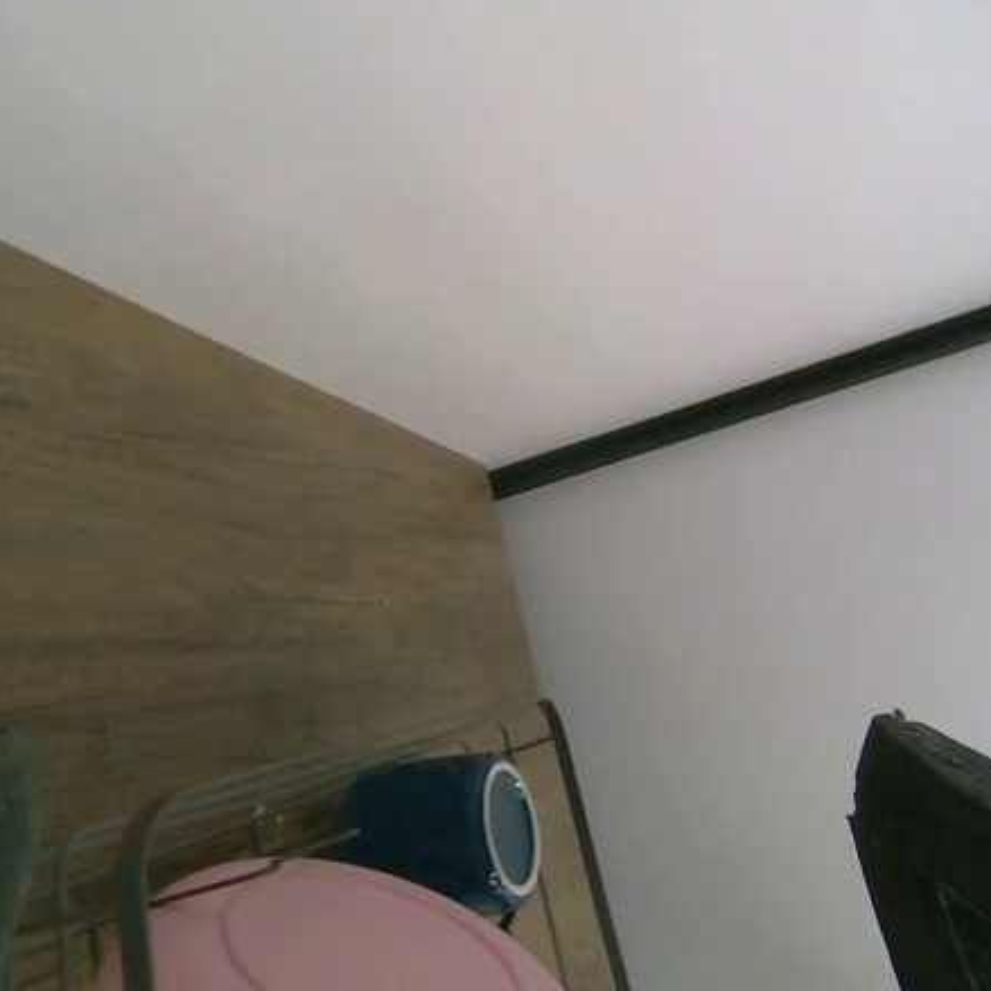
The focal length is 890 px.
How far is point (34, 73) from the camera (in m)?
0.343
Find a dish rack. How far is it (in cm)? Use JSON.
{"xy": [276, 811], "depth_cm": 47.5}
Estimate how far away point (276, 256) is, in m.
0.503
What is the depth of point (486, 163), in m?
0.463
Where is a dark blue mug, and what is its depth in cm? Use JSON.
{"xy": [445, 822], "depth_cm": 46.7}
